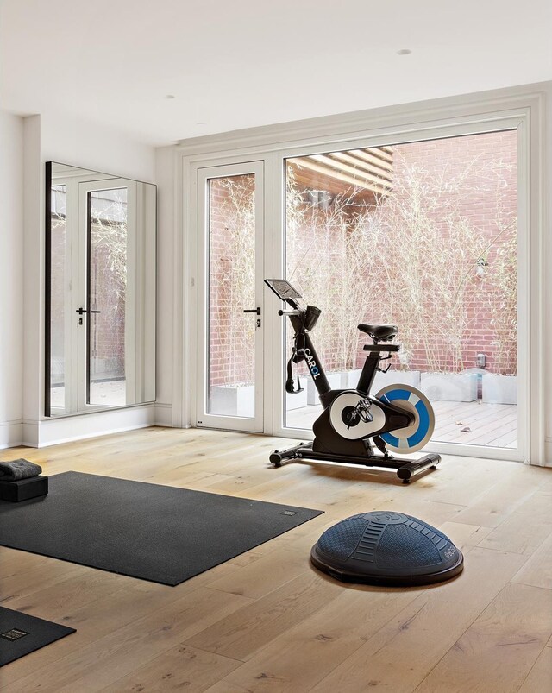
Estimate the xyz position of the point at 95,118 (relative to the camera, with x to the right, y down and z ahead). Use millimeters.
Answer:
(-1411, -1778, 5531)

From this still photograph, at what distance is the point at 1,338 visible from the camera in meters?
5.32

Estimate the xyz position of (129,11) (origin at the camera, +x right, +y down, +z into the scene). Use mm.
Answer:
(-729, -1669, 3533)

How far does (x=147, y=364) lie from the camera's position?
6.32m

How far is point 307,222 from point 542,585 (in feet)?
12.5

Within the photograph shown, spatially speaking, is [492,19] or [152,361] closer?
[492,19]

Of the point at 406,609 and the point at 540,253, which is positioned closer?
the point at 406,609

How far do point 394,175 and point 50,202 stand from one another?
8.61 feet

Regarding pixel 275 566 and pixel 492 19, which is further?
pixel 492 19

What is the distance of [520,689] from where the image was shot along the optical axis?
183cm

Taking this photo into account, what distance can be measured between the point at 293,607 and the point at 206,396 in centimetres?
398

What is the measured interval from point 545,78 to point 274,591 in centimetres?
373

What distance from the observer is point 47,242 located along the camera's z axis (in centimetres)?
541

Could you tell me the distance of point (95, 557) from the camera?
9.51 feet

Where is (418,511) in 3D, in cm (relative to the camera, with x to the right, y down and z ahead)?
(73, 85, 364)

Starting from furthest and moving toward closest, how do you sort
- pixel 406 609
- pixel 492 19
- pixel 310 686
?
pixel 492 19 → pixel 406 609 → pixel 310 686

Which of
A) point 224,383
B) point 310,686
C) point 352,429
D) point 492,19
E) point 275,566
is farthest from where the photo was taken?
point 224,383

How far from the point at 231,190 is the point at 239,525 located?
3573 mm

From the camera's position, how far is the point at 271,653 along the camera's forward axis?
2049 mm

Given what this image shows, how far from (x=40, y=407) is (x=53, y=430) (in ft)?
0.76

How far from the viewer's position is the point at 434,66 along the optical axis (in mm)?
4320

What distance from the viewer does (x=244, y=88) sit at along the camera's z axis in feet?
15.6

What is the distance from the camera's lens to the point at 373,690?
1824 millimetres
